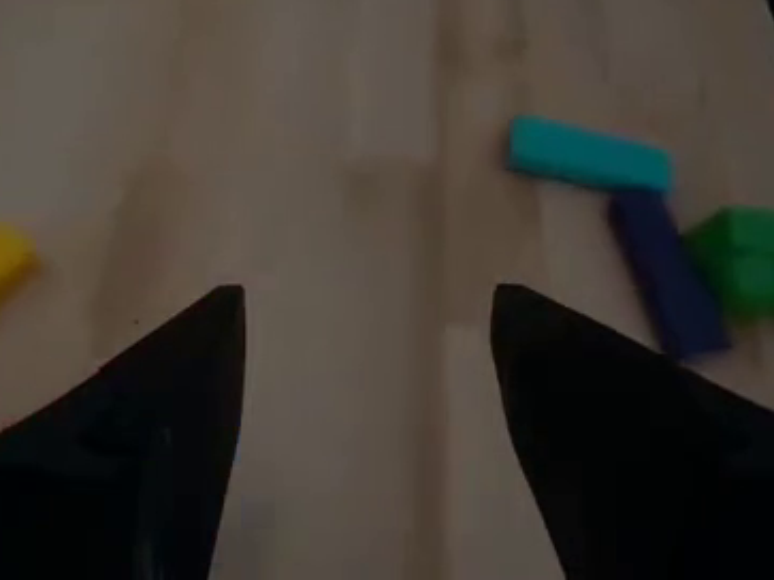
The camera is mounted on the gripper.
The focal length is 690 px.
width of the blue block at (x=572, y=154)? Approx. 2.6 centimetres
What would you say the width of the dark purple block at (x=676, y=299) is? Approx. 2.5 centimetres
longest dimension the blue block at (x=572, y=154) Approx. 7.5 centimetres
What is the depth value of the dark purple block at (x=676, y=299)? Approx. 28.6 centimetres
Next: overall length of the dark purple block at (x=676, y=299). Approx. 7.5 centimetres
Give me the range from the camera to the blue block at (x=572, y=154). Approx. 31.6 centimetres
